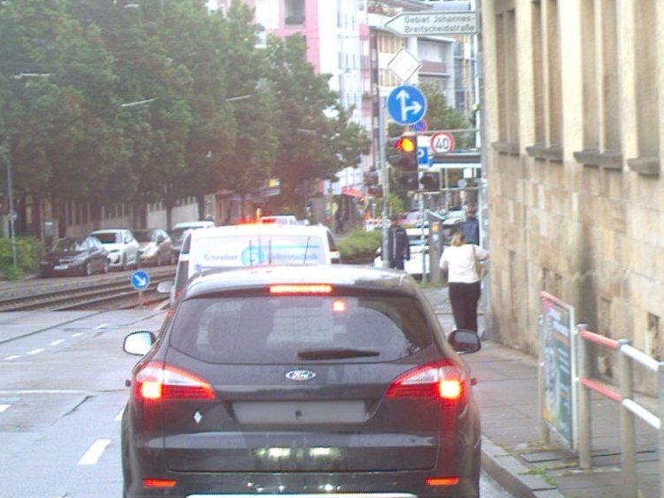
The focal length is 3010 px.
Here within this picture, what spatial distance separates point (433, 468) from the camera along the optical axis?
46.6 ft

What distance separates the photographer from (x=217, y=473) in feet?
46.4

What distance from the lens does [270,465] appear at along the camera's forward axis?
14108mm

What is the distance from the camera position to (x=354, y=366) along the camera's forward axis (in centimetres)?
1422

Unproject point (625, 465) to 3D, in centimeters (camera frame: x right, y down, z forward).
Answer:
(196, 144, 1996)

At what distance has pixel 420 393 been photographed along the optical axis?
559 inches

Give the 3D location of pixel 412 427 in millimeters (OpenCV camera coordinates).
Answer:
(382, 838, 14185)

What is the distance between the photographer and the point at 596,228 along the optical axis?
32803 mm

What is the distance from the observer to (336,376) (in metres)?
14.3

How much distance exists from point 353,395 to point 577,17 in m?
20.8

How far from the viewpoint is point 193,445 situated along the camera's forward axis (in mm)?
14275

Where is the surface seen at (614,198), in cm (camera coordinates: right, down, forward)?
(292, -52, 3111)

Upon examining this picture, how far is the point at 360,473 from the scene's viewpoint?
14.1 meters
